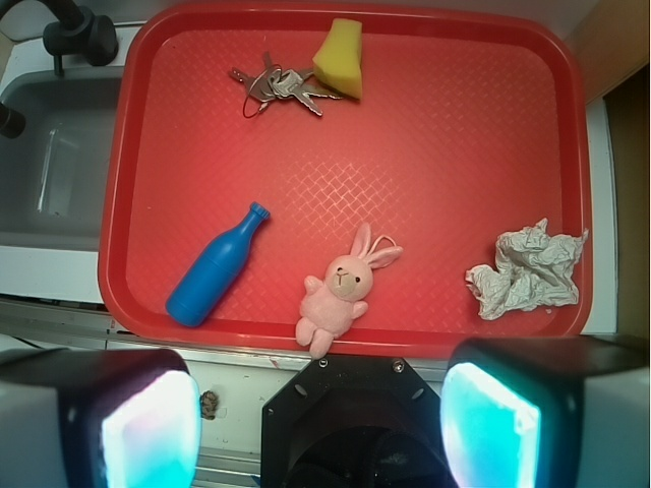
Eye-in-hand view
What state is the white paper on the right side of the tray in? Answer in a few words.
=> Crumpled up
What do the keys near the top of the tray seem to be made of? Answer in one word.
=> Metal
I want to know how far the yellow sponge @ (342, 58) is from the camera. Answer in centimeters.
=> 26.9 cm
How much distance separates the camera from point (531, 26) in centimeters?
=> 28.0 cm
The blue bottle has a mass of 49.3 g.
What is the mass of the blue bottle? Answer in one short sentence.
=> The blue bottle has a mass of 49.3 g.
Check: point (214, 54) nearer than 38 cm to camera? Reply YES or NO.
=> YES
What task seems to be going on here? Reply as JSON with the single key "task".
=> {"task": "picking up or sorting objects on a tray"}
